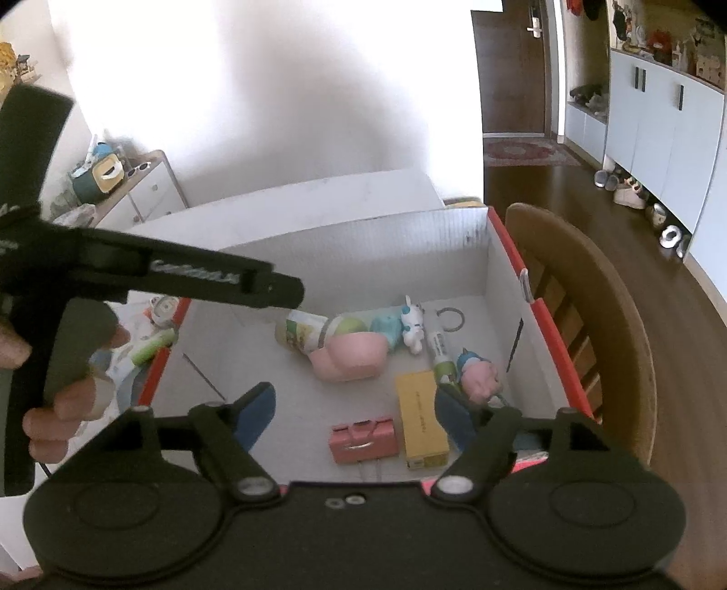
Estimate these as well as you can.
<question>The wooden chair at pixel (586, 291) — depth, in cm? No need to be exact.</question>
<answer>30 centimetres.</answer>
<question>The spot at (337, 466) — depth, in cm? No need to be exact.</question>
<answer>24 centimetres.</answer>
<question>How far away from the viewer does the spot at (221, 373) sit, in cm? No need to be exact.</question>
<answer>30 centimetres.</answer>
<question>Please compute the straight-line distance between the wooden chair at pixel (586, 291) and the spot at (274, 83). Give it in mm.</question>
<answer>1123 millimetres.</answer>
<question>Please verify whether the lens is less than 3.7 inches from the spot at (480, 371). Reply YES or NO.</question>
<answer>NO.</answer>
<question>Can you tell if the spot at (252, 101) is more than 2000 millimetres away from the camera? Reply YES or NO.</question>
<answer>NO.</answer>
